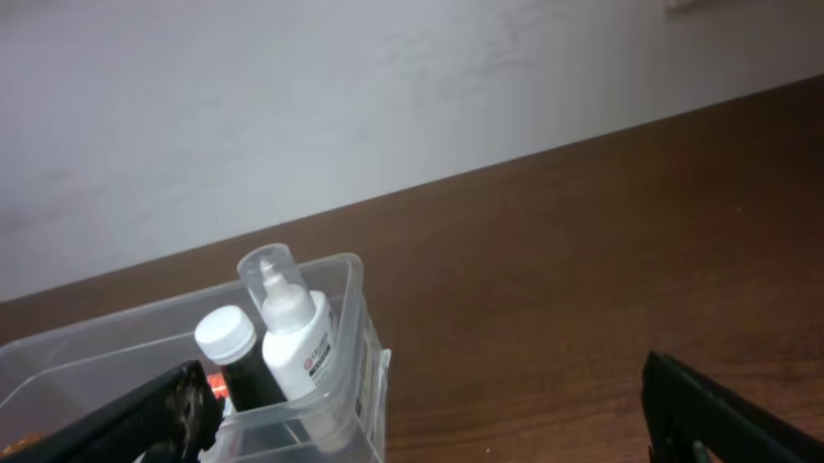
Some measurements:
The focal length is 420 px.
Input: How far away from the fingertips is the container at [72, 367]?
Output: Distance is 409 mm.
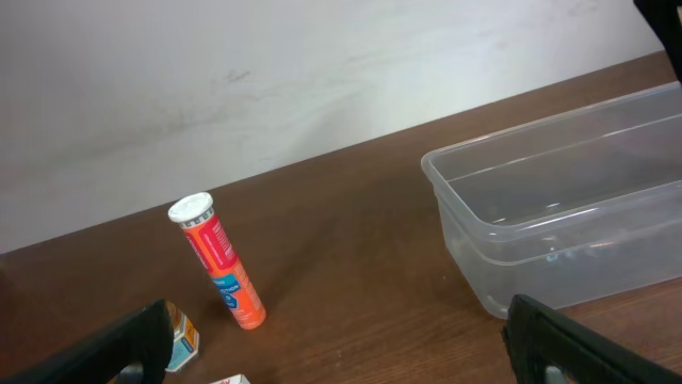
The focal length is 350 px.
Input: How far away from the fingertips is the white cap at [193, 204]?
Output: Distance is 204 mm.
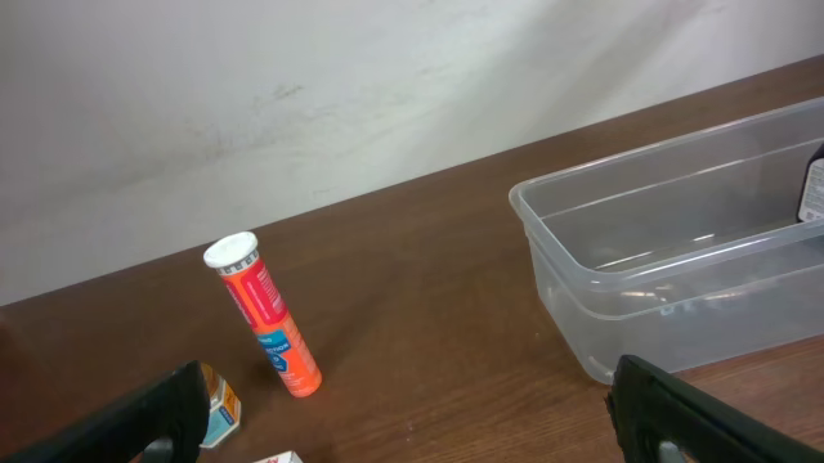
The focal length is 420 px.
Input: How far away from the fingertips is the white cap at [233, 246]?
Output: Distance is 204 mm.
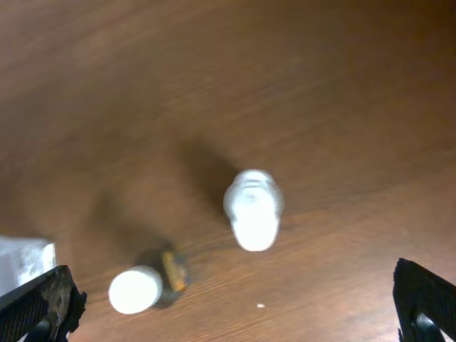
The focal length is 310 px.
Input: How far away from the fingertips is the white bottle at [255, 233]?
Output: Distance is 131 mm.
